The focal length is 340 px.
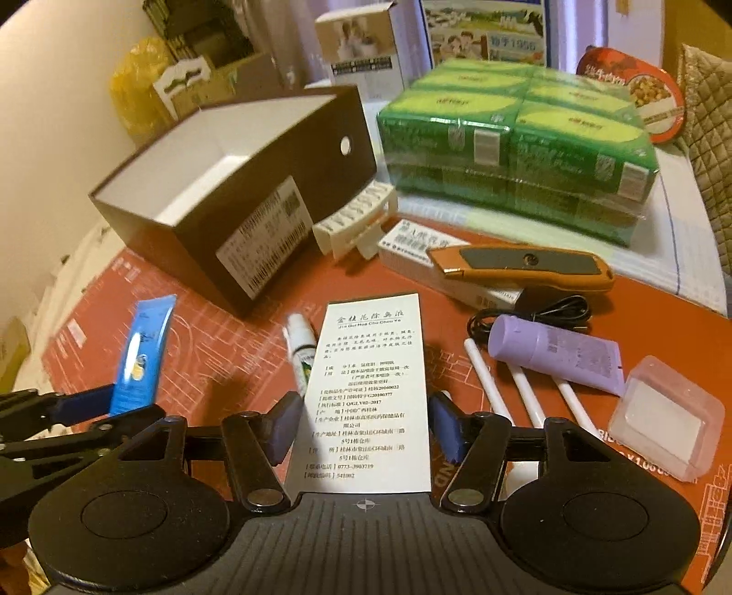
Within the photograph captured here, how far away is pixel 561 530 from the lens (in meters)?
0.043

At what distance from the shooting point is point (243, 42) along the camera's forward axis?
1.438 metres

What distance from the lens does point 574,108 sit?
24.3 cm

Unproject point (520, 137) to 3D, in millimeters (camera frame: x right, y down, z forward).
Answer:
(130, -150, 237)

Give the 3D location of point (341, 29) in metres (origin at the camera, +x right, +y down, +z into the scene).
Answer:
(-0.040, -0.484, 0.427)

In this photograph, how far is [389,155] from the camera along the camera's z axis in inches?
12.78

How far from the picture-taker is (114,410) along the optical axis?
6.82 inches

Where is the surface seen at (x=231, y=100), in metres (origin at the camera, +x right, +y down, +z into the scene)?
(-0.202, -0.326, 0.414)

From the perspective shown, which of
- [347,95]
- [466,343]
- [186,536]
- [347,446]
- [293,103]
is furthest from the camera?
[293,103]

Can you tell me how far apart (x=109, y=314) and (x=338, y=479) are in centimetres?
43.1

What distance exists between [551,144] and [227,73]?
1.219 m

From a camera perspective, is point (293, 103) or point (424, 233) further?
point (293, 103)

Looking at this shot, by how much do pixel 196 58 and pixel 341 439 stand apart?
1827mm

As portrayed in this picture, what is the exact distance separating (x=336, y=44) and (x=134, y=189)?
418 mm

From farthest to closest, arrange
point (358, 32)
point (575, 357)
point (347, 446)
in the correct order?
point (358, 32), point (575, 357), point (347, 446)

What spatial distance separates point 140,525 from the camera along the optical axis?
0.041 meters

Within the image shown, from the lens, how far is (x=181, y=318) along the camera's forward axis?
329mm

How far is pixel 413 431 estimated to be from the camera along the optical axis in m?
0.116

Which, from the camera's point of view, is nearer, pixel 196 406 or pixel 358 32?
pixel 196 406

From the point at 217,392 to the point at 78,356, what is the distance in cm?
27.1

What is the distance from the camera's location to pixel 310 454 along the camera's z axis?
0.387 ft

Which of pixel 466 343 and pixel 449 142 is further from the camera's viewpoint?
pixel 449 142

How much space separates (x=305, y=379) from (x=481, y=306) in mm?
141
